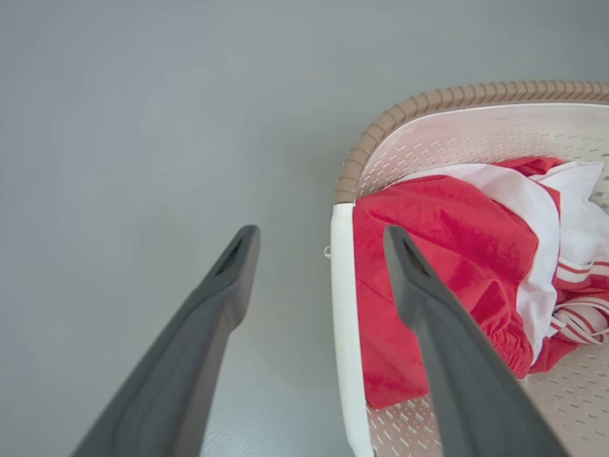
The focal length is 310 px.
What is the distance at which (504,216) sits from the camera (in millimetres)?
207

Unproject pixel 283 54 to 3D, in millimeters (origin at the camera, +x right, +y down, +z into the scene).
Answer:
(-20, -167, 290)

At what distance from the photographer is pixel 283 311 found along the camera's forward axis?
0.276 m

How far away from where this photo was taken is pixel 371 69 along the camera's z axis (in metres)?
0.297

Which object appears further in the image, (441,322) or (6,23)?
(6,23)

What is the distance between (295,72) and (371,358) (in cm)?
25.5

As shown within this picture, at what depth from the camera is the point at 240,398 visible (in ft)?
0.884

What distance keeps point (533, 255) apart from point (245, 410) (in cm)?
25.7

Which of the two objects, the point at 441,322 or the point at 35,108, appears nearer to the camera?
the point at 441,322

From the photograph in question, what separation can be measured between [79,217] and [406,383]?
291 millimetres

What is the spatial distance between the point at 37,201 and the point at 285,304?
0.765ft

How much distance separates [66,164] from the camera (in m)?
0.267

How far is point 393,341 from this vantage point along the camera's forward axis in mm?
194

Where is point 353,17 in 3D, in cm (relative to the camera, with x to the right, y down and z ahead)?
(4.9, -21.1, 29.8)

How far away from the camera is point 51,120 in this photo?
268mm

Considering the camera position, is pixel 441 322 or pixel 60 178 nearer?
pixel 441 322

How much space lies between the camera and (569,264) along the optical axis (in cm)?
24.3

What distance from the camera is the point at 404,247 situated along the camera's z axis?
9.0 centimetres

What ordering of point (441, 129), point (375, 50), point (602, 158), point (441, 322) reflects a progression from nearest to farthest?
point (441, 322) < point (441, 129) < point (602, 158) < point (375, 50)

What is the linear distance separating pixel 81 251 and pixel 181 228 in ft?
0.281

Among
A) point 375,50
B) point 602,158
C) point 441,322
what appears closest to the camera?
point 441,322

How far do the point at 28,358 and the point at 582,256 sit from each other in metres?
0.470

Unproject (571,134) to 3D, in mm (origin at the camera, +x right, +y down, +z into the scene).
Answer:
(191, -67, 209)
